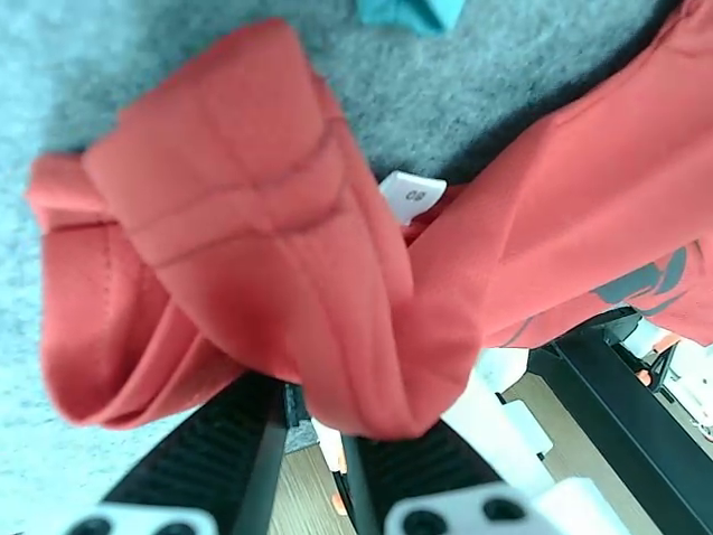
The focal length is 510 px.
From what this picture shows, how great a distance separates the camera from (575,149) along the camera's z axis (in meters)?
0.132

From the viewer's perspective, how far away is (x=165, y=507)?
0.078 metres

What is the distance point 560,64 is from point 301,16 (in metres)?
0.071

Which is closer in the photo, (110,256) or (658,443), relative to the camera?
(110,256)

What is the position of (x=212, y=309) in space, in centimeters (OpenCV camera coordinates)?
(-2.8, 0.8, 9.9)

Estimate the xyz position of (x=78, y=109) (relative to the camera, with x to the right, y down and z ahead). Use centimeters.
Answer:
(-4.8, -2.7, 8.7)

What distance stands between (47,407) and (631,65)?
0.181 m

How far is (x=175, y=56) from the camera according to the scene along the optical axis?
8.5 centimetres

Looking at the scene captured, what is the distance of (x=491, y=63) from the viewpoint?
118mm

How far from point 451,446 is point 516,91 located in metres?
0.087

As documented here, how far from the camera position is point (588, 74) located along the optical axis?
0.427ft

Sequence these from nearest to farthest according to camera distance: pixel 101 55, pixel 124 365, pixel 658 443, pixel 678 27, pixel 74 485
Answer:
pixel 101 55
pixel 124 365
pixel 678 27
pixel 74 485
pixel 658 443

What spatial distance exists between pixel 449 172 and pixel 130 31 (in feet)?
0.280

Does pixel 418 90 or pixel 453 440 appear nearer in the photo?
pixel 453 440

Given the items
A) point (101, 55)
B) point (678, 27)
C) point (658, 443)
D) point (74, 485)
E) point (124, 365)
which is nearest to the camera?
point (101, 55)

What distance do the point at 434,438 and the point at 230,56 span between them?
75mm

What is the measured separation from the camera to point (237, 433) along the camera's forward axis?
0.096m

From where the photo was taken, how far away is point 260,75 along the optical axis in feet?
0.267

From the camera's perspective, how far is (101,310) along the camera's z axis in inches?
3.88

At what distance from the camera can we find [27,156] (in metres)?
0.090

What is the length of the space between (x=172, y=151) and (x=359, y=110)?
1.77 inches

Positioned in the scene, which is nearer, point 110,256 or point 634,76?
point 110,256

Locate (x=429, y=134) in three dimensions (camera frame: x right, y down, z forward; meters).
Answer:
(0.018, -0.033, 0.127)
